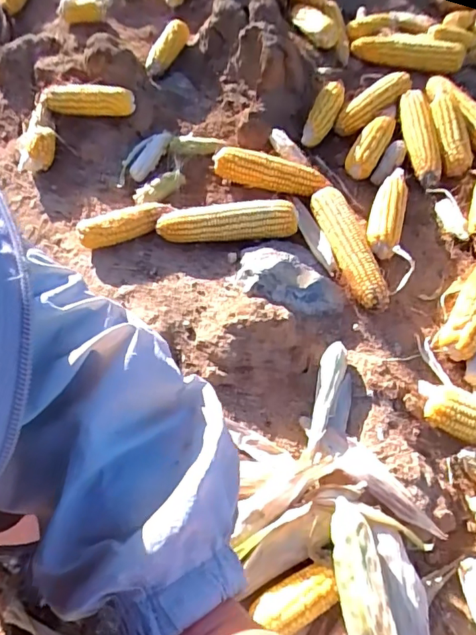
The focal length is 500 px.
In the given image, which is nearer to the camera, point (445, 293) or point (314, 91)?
point (445, 293)

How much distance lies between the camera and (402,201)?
0.79 m

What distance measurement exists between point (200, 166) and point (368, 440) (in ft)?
1.60

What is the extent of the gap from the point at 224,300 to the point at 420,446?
0.963 feet

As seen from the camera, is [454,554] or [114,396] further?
[454,554]

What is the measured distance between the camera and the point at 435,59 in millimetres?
1118

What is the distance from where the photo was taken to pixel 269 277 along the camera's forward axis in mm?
640

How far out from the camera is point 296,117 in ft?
3.14

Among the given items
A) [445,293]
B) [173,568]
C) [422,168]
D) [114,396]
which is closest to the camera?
[173,568]

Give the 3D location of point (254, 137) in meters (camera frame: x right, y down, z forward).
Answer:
(0.027, -0.299, 0.830)

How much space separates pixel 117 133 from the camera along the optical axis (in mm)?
785

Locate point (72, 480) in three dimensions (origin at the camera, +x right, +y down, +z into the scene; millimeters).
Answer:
(-77, 76, 233)

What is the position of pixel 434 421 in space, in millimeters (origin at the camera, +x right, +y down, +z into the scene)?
(229, 122, 583)

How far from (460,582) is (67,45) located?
3.115 feet

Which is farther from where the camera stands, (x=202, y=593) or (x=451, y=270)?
(x=451, y=270)

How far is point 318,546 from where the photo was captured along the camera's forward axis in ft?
1.63

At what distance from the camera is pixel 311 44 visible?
1108mm

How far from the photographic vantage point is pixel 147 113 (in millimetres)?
800

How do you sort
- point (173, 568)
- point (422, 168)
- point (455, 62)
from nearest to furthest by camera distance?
1. point (173, 568)
2. point (422, 168)
3. point (455, 62)

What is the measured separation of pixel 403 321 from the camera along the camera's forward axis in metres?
0.69

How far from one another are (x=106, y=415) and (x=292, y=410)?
15.04 inches

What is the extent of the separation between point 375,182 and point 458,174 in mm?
162

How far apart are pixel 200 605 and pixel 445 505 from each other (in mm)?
407
